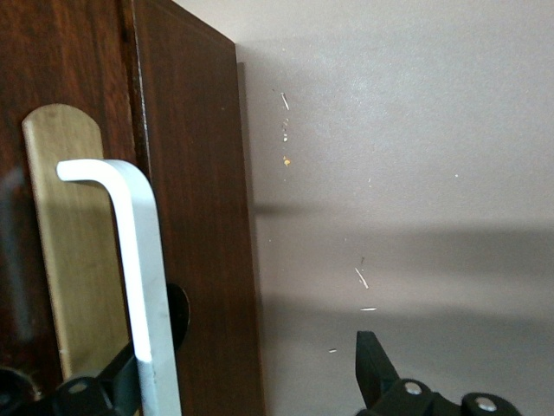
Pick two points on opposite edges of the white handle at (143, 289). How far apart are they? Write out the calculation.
Real size ≈ 9.5 cm
Edge pixels: (96, 160), (178, 386)
Apparent size = √((178 - 96)² + (386 - 160)²) = 240 px
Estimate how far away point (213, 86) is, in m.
0.219
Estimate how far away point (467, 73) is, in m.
0.204
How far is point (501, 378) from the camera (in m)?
0.222
